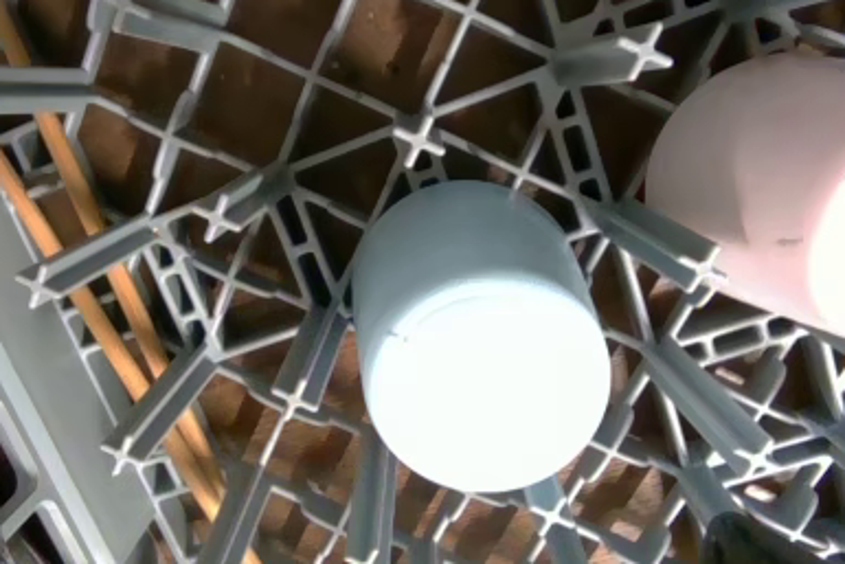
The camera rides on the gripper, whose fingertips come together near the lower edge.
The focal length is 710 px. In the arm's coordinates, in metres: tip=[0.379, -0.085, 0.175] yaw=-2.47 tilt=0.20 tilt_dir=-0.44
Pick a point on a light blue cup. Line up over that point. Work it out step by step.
Light blue cup: at (479, 334)
Spot straight below the gripper: (370, 354)
Gap right in the image ≈ 0.025 m
Gap up in the image ≈ 0.007 m
Image right, in the arm's axes = (cos(yaw), sin(yaw)) = (cos(-2.47), sin(-2.47)) = (-0.783, -0.622)
Image up, in the arm's axes = (-sin(yaw), cos(yaw)) = (0.622, -0.783)
Move = gap right · image right + gap up · image up = 0.025 · (-0.783, -0.622) + 0.007 · (0.622, -0.783) = (-0.015, -0.021) m
Target = tip + move = (0.379, -0.085) + (-0.015, -0.021) = (0.364, -0.106) m
Length of the move = √((-0.015)² + (-0.021)²) = 0.026 m
Already lined up (within 0.02 m)? 0.026 ≥ 0.02, so no
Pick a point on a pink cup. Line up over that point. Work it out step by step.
Pink cup: at (841, 181)
Spot straight below the gripper: (370, 354)
Gap right in the image ≈ 0.098 m
Gap up in the image ≈ 0.043 m
Image right, in the arm's axes = (cos(yaw), sin(yaw)) = (cos(-2.47), sin(-2.47)) = (-0.783, -0.622)
Image up, in the arm's axes = (-sin(yaw), cos(yaw)) = (0.622, -0.783)
Move = gap right · image right + gap up · image up = 0.098 · (-0.783, -0.622) + 0.043 · (0.622, -0.783) = (-0.050, -0.095) m
Target = tip + move = (0.379, -0.085) + (-0.050, -0.095) = (0.329, -0.180) m
Length of the move = √((-0.050)² + (-0.095)²) = 0.107 m
Already lined up (within 0.02 m)? 0.107 ≥ 0.02, so no
